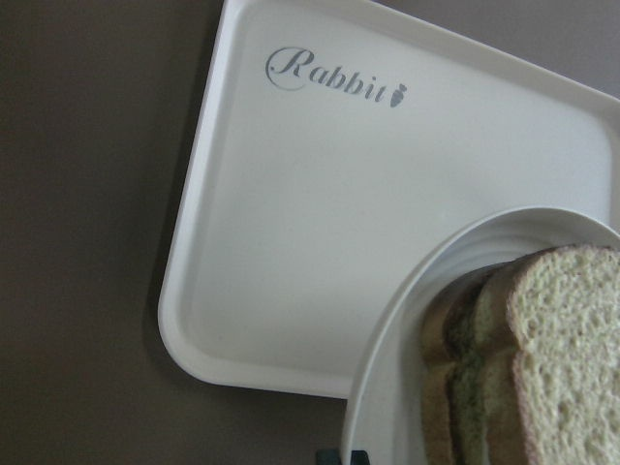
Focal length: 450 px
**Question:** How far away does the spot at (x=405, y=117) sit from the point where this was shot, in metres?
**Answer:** 0.281 metres

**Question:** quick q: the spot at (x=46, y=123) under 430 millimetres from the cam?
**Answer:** yes

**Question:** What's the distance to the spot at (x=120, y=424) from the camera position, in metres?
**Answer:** 0.214 metres

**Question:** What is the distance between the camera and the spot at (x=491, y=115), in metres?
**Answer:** 0.301 metres

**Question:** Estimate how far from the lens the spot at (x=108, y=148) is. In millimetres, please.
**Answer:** 227 millimetres

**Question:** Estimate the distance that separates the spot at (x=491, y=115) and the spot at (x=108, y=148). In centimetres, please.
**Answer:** 23.8 centimetres

